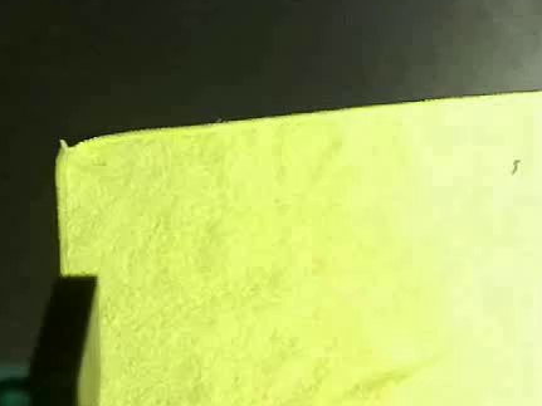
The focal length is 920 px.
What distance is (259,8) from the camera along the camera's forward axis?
0.550 m

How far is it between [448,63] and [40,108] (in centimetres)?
25.0

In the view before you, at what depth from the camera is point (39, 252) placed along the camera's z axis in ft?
1.844

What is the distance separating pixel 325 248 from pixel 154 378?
13.8 centimetres

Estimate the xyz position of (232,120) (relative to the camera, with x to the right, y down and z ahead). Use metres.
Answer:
(-0.025, -0.051, 0.563)

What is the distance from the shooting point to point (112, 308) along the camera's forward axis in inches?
22.76

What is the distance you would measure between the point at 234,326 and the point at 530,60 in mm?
247

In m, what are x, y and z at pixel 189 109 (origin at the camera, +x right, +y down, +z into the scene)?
(-0.050, -0.057, 0.558)

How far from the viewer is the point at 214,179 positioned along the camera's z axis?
0.570 meters

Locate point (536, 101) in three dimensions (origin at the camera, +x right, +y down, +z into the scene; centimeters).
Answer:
(16.3, -6.4, 59.2)

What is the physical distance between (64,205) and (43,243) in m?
0.028

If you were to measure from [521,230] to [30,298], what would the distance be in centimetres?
31.6

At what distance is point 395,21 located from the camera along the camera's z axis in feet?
1.855

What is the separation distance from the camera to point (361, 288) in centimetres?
60.3

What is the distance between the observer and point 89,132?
21.66 inches

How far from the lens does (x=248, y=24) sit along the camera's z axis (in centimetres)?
55.1

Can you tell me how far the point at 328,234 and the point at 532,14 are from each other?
0.182m

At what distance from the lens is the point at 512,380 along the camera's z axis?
0.635m
